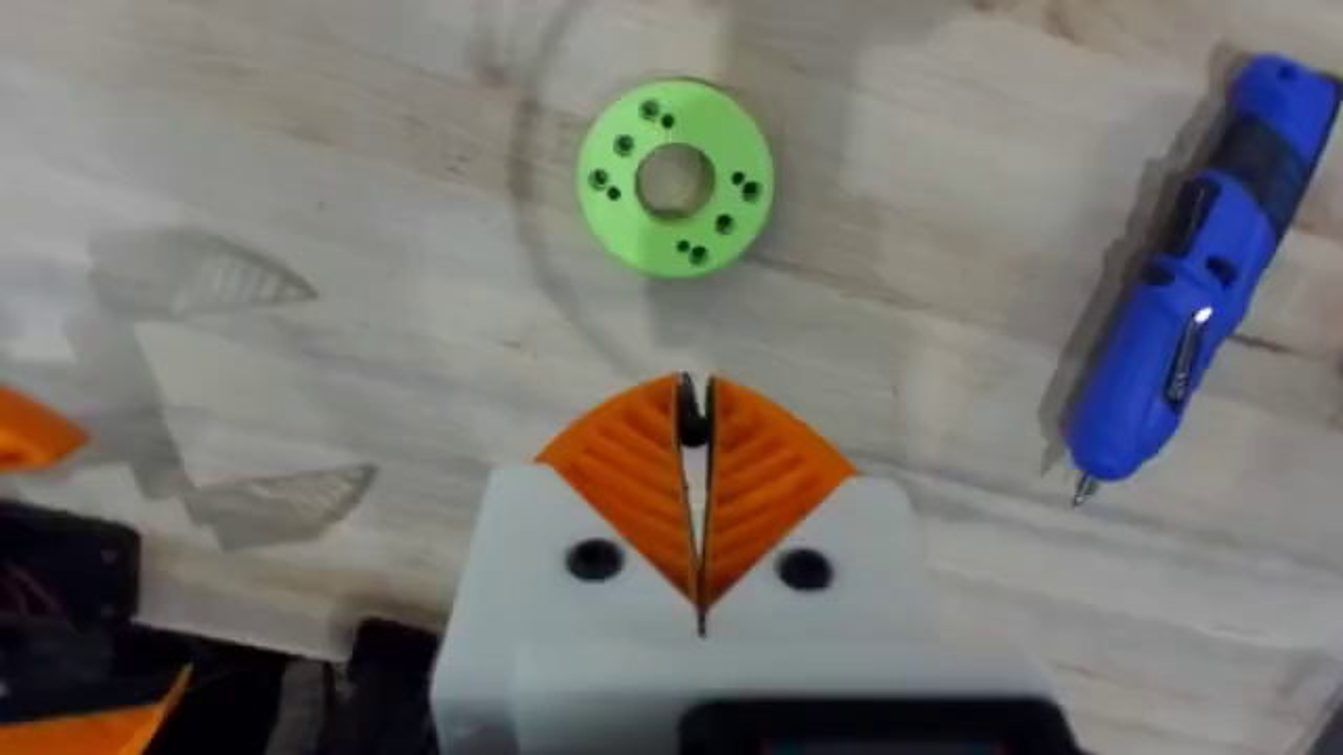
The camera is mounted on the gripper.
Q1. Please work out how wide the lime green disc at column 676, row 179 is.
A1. 8.7cm

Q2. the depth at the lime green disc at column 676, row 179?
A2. 36.1cm

